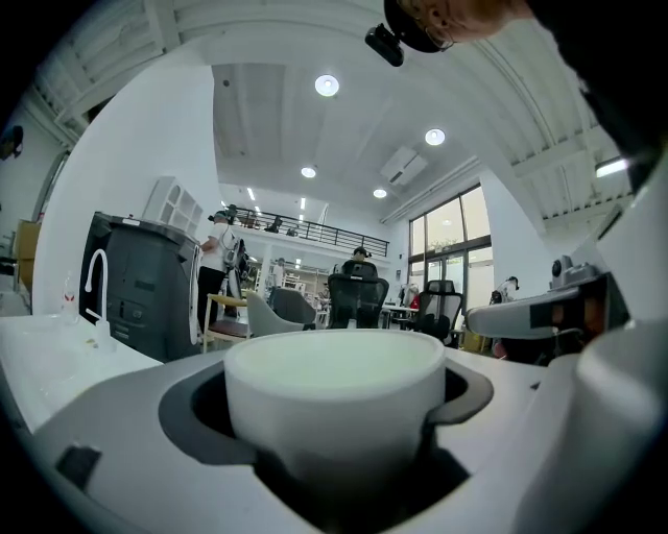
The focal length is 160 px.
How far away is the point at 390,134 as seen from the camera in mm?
3684

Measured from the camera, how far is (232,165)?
17.344 feet

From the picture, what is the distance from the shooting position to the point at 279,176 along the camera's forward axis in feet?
19.13

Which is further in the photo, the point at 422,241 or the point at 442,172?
the point at 422,241

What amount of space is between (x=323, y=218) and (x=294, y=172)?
224.9cm

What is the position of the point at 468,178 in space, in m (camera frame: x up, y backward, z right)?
(2.592, -3.391, 3.793)

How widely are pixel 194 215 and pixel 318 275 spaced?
4.62 metres

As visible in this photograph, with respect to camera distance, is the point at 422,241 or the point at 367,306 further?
the point at 422,241

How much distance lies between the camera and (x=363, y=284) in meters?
1.28

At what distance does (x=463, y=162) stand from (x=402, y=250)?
148.35 inches

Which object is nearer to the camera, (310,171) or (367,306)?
(367,306)

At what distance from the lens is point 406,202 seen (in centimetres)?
531.1

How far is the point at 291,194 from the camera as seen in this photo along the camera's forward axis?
249.90 inches

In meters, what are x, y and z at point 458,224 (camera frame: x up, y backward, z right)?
(1.335, -3.996, 3.709)

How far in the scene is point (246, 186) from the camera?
5.88m

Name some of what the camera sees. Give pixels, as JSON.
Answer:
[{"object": "cup", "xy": [336, 403]}]

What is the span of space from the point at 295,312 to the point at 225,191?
7.88 m

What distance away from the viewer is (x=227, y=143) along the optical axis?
4.37 m
